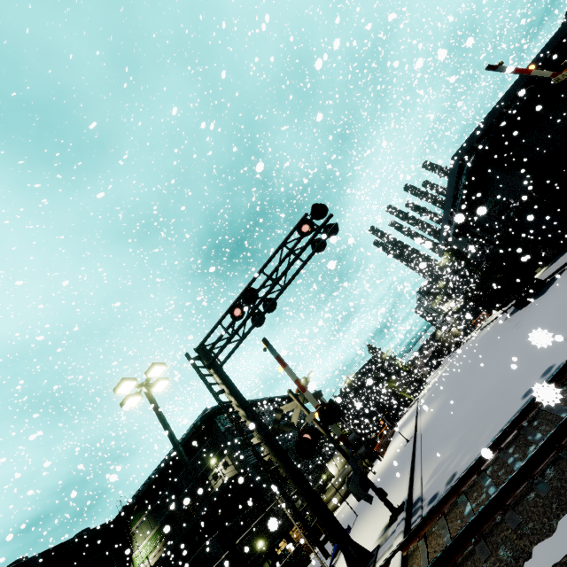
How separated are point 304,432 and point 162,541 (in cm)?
2959

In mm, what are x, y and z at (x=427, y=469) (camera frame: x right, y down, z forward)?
(5737, 7396, 11297)

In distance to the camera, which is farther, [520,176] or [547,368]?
[520,176]

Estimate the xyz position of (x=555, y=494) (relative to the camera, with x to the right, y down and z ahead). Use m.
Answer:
(3.86, 3.00, 4.03)

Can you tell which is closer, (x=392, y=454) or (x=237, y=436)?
(x=392, y=454)

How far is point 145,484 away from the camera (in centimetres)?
2888

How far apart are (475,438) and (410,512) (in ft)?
10.1

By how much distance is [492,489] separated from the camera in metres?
5.51

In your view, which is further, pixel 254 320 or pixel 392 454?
pixel 392 454

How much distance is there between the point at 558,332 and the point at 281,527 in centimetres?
2519

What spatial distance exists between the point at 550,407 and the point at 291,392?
7.77 meters

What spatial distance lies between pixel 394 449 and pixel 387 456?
3.74ft

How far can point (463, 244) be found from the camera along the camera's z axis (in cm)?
3681

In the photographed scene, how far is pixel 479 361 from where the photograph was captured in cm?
2117

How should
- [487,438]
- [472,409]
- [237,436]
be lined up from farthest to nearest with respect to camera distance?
[237,436]
[472,409]
[487,438]

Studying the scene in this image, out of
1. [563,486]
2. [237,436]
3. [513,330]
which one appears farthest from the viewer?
[237,436]

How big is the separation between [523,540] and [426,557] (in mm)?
2647

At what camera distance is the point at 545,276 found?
74.6ft

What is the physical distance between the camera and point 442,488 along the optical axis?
826cm

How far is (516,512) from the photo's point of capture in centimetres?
438

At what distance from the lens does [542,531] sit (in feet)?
12.5

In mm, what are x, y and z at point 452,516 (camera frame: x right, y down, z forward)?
(3672, 5060, 6168)

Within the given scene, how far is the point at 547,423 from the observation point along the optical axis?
18.6ft
